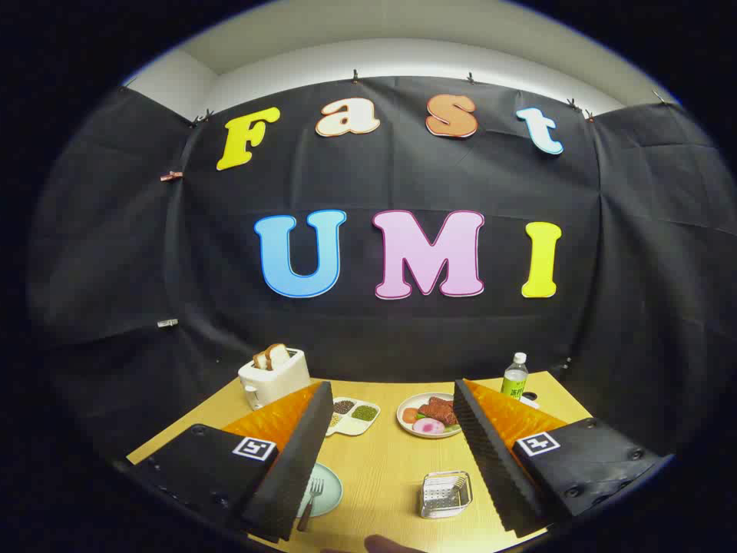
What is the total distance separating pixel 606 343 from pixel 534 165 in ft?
2.746

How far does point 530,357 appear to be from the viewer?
2.496 ft

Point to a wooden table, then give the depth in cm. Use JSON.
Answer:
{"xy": [380, 468], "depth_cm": 37.1}

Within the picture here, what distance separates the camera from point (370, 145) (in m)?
0.765

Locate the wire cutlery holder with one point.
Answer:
(445, 494)

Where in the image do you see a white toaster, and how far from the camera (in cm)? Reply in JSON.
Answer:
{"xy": [272, 375], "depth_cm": 57.6}

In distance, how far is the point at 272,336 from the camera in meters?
0.867

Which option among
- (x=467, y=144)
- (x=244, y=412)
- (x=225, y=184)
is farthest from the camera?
(x=225, y=184)

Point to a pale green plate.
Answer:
(328, 485)

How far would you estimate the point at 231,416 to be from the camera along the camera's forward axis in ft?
1.821

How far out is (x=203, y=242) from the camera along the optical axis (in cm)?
86.8

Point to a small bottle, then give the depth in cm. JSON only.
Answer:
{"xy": [514, 375], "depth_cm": 46.7}

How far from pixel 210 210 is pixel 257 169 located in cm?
27.0

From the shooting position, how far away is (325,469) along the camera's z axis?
14.49 inches

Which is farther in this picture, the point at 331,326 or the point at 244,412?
the point at 331,326

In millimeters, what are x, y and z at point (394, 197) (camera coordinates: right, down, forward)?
(78, -291, 771)

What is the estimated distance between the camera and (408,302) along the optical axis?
79.3cm

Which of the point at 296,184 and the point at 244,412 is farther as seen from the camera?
the point at 296,184

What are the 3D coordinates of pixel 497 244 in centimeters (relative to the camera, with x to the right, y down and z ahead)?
(41.9, -12.5, 74.5)

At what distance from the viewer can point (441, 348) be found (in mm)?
793

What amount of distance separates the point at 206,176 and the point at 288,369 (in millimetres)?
950

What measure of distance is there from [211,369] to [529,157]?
1.700 metres
